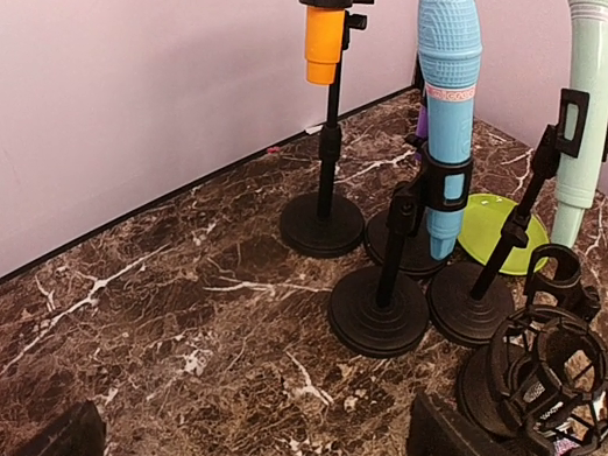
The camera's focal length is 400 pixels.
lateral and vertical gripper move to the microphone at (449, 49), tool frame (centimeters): 12 right, then 9 up
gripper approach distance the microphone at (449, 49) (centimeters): 17
